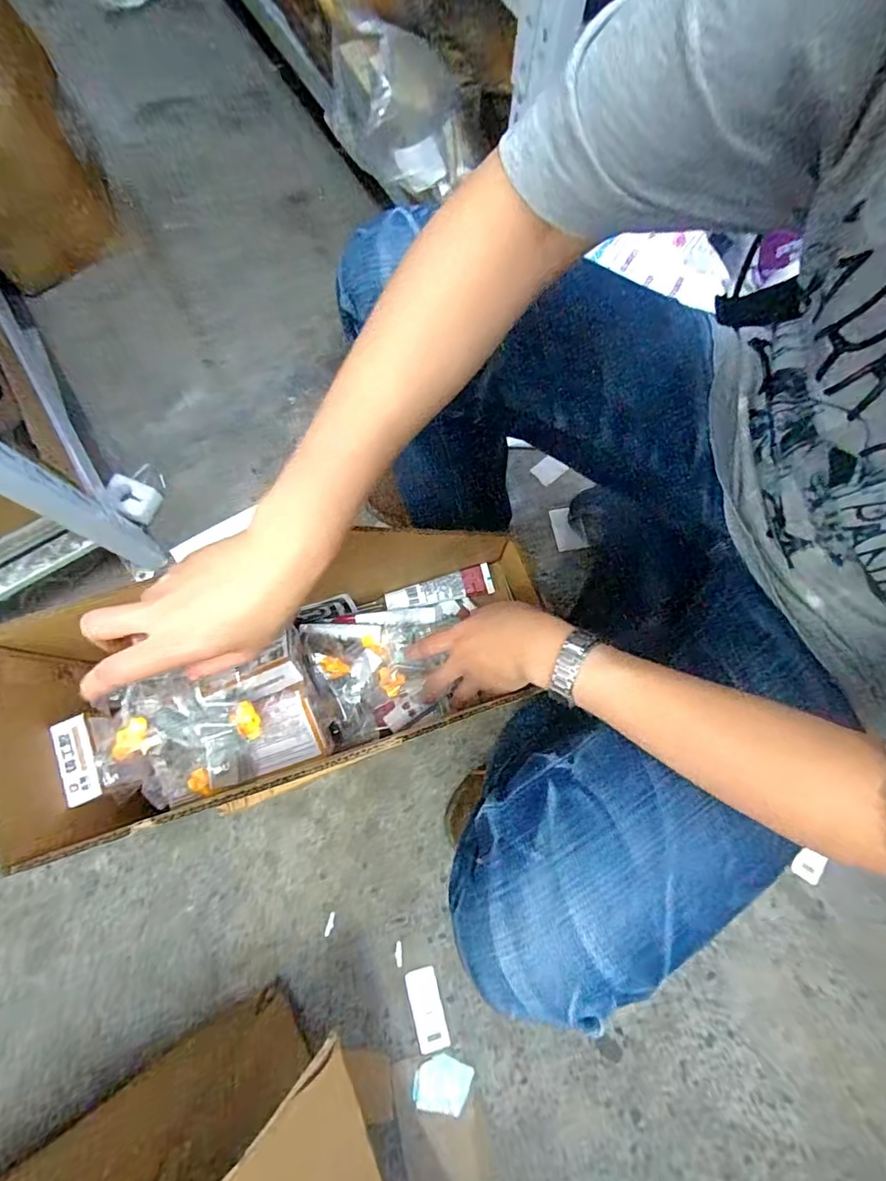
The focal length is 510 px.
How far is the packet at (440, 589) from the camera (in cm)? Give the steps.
Edge pixels: (387, 608), (492, 575)
Real span ≈ 11.6 cm
Apparent span = √((492 − 387)² + (608 − 575)²) = 110 px
Depth = focal length × real span / apparent span = 510 × 11.6 / 110 = 53.8 cm
